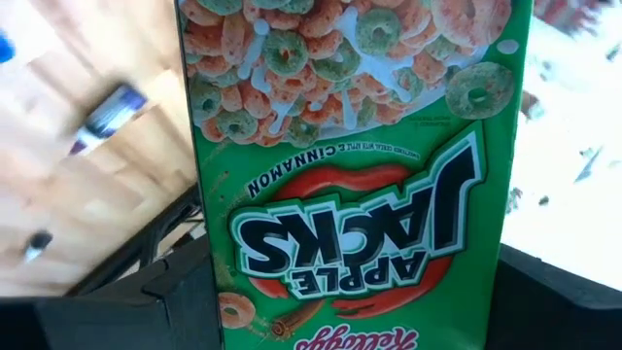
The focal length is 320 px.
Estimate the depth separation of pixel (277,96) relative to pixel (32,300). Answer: Pixel (277,96) is 1.2 in farther back.
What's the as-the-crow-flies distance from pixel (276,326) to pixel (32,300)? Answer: The distance is about 2.1 in.
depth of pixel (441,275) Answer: About 2.9 in.
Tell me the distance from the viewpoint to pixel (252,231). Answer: Looks like 2.9 in.
